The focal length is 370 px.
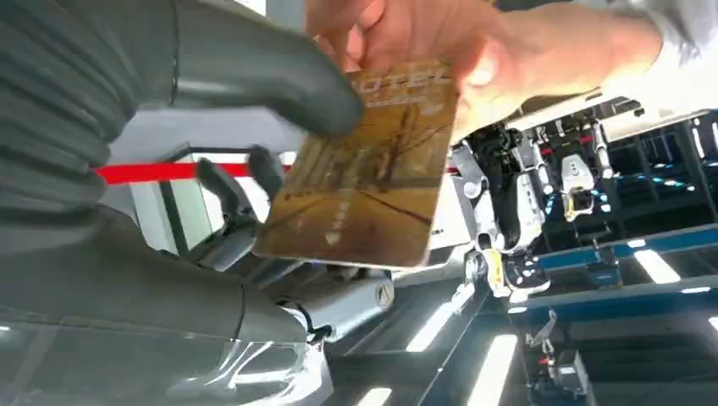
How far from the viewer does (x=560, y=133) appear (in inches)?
166.09

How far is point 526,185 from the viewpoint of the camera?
2.037 meters

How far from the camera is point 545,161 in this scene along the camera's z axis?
4407 mm

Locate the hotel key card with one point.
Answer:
(366, 169)

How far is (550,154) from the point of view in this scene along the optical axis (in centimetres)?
434.6

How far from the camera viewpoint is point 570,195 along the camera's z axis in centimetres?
420.1

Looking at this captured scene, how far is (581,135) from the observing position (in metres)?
4.156

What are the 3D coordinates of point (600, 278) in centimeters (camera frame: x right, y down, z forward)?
(262.0, 79.0, 394.2)

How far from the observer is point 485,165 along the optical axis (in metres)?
1.969

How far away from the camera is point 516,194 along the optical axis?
1985mm

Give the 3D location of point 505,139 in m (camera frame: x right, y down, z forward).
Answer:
(0.815, -0.369, 2.034)
